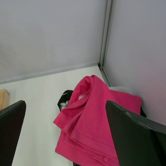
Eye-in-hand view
fingertip-to-magenta-pink trousers near <96, 121> distance (cm) = 24.3
